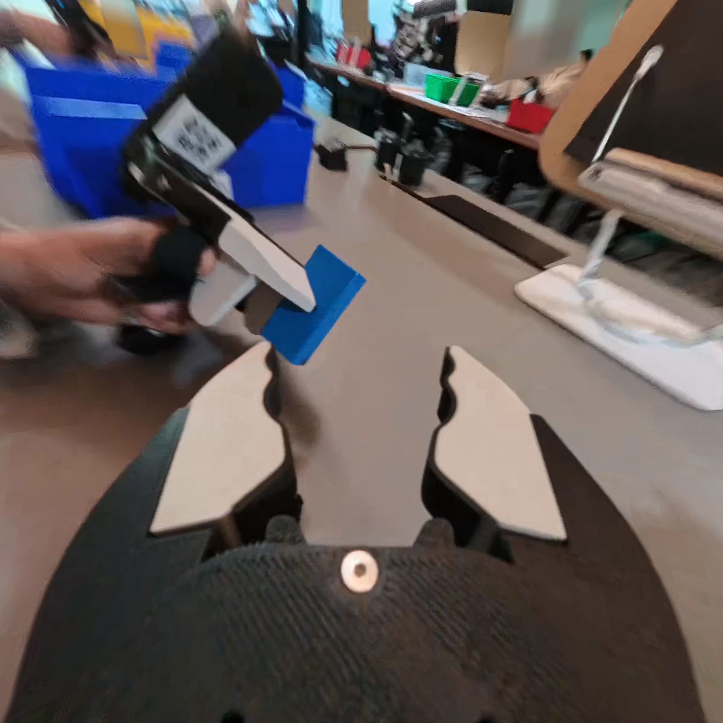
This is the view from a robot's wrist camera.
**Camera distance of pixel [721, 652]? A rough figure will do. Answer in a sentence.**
In camera coordinates, pixel [721, 652] has a depth of 16 centimetres.

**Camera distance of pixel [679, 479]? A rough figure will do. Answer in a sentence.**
In camera coordinates, pixel [679, 479] has a depth of 23 centimetres.

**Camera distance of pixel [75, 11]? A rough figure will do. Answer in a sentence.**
In camera coordinates, pixel [75, 11] has a depth of 58 centimetres.

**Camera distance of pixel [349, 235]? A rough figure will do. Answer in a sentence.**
In camera coordinates, pixel [349, 235] has a depth of 42 centimetres.

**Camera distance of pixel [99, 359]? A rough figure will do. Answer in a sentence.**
In camera coordinates, pixel [99, 359] has a depth of 22 centimetres.

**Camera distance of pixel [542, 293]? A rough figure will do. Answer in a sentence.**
In camera coordinates, pixel [542, 293] has a depth of 39 centimetres.

